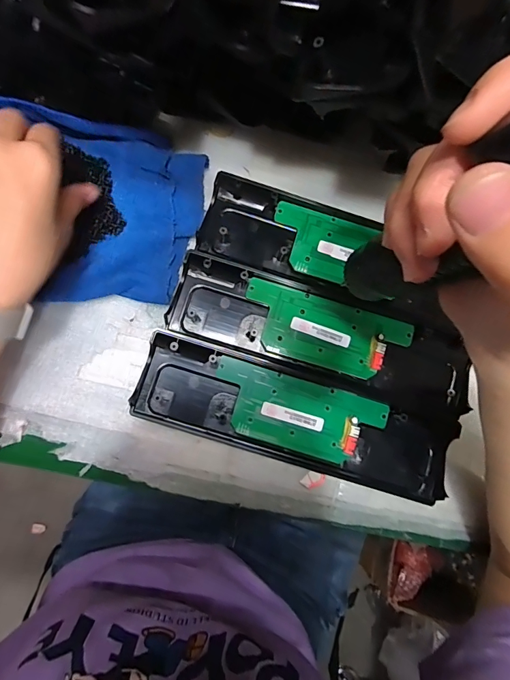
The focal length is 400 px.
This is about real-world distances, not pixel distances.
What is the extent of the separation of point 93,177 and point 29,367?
16.0 cm

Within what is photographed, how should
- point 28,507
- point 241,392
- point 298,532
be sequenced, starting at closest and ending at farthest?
point 241,392
point 298,532
point 28,507

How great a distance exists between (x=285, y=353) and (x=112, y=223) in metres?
0.175

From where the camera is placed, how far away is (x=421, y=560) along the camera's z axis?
0.817 metres

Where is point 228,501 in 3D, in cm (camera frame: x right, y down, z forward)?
(-2.1, 12.7, 31.4)

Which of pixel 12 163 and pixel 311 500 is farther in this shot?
pixel 311 500

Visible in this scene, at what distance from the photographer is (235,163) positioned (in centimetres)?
34.4

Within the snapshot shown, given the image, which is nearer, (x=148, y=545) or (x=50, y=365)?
(x=50, y=365)

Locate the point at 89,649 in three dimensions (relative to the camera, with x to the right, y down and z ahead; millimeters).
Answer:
(-107, 200, 258)

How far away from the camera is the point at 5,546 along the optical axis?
0.977 m

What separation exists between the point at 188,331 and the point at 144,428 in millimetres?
83

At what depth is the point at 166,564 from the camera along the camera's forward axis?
1.340ft

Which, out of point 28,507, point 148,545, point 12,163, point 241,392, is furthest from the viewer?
point 28,507

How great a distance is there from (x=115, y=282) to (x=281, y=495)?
0.214m

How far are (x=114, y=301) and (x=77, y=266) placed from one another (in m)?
0.040

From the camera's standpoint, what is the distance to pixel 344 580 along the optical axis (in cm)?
50.4

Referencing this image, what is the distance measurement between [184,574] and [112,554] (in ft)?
0.299

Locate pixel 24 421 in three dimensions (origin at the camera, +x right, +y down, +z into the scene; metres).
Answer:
(-0.178, 0.063, 0.309)

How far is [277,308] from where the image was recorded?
322mm

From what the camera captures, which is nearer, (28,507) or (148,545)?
(148,545)

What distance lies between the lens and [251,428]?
30.6 centimetres

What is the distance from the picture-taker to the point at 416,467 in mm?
319

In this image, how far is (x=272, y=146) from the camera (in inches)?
14.04
